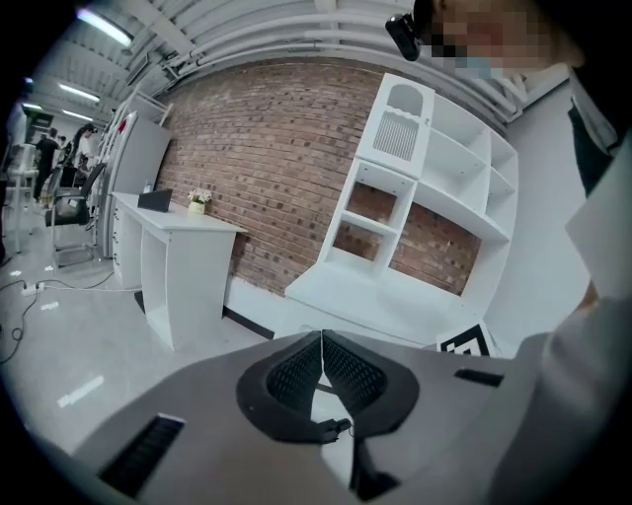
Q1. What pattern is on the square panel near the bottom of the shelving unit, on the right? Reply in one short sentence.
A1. It has a blocky black and white pattern.

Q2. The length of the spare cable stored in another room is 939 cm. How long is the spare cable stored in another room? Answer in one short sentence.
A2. The spare cable is 939 cm long.

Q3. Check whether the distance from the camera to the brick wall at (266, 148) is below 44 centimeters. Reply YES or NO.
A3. NO

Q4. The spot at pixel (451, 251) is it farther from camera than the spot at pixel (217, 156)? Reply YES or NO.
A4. NO

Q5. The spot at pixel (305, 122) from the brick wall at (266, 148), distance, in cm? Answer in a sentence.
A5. The distance of the spot at pixel (305, 122) from the brick wall at (266, 148) is about 34.7 centimeters.

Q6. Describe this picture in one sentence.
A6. A fisheye view over a dark gripper shows a room with a brick wall, a white desk and a white shelving unit, with a person partly visible at the upper right and others in the distance on the left.

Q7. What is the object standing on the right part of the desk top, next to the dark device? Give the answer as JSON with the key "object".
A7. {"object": "potted flowers"}

